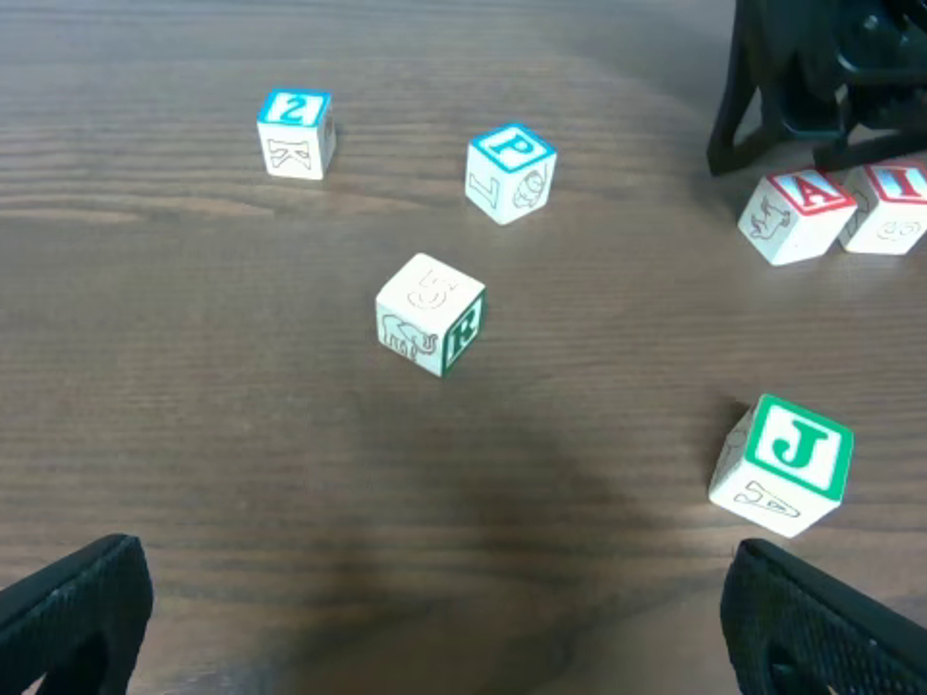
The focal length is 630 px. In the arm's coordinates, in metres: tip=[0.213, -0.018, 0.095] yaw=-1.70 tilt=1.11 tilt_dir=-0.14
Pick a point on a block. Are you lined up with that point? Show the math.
Block: at (433, 300)
Going straight down, the gripper lands at: (417, 690)
Error right in the image ≈ 0.003 m
Error up in the image ≈ 0.121 m
Image right, in the arm's axes = (cos(yaw), sin(yaw)) = (cos(-1.70), sin(-1.70)) = (-0.129, -0.992)
Image up, in the arm's axes = (-sin(yaw), cos(yaw)) = (0.992, -0.129)
Move = error right · image right + error up · image up = 0.003 · (-0.129, -0.992) + 0.121 · (0.992, -0.129) = (0.120, -0.019) m
Goal = tip + move = (0.213, -0.018) + (0.120, -0.019) = (0.333, -0.037) m
Distance to move = √(0.120² + (-0.019)²) = 0.121 m
Lined up (within 0.02 m)? 0.121 ≥ 0.02, so no
